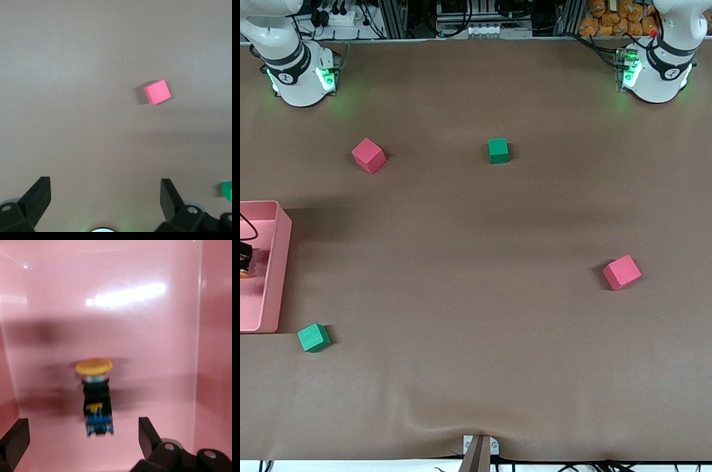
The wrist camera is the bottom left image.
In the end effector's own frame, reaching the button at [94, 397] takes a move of 0.9 centimeters right, 1.8 centimeters up and 2.0 centimeters forward.
